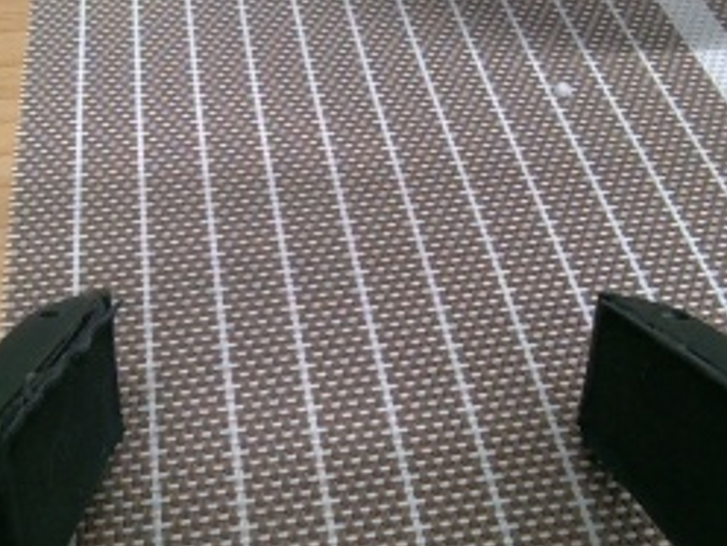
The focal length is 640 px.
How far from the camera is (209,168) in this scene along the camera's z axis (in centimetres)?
12.6

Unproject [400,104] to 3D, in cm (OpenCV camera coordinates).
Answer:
(0.7, -3.6, 14.0)

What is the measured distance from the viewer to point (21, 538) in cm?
5.9

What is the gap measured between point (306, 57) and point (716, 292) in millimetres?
96

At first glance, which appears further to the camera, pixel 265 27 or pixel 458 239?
pixel 265 27

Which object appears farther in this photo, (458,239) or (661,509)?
(458,239)

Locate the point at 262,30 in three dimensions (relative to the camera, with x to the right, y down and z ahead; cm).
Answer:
(-2.4, -5.7, 14.9)

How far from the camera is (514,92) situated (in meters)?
0.144

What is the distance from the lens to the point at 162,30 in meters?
0.146

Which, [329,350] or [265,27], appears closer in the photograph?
[329,350]

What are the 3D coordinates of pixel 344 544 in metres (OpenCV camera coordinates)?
(-0.003, 0.040, 0.092)

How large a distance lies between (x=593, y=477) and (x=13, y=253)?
0.107m

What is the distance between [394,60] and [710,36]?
0.076 metres

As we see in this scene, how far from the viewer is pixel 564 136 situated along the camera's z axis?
139 millimetres

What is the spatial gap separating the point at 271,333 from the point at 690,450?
0.063 m

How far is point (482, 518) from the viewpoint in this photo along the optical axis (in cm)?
9.6

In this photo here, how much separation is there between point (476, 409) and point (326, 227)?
0.141ft

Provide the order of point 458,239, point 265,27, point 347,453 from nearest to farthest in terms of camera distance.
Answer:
point 347,453 → point 458,239 → point 265,27

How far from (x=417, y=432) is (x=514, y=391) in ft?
0.059

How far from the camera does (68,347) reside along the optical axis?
0.073 m

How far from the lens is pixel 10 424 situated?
0.190 ft

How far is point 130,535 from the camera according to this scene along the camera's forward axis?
0.089 metres

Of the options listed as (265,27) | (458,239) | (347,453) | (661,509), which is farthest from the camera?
(265,27)
